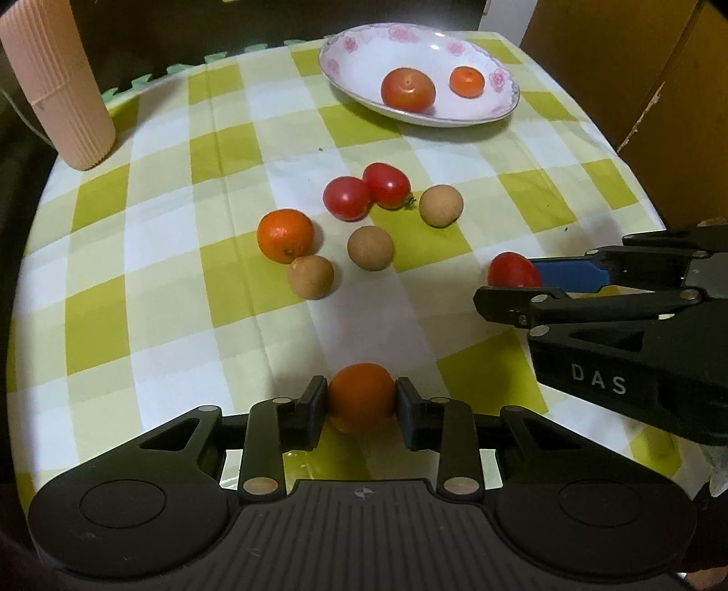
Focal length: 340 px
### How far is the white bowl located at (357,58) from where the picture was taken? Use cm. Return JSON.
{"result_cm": 26.6}

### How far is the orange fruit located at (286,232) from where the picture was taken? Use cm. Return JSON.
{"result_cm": 17.6}

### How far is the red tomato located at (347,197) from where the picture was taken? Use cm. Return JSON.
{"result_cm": 19.7}

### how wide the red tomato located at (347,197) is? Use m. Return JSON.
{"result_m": 0.029}

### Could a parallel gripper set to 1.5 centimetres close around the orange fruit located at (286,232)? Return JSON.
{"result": false}

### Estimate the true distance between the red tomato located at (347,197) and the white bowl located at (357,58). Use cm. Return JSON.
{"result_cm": 18.9}

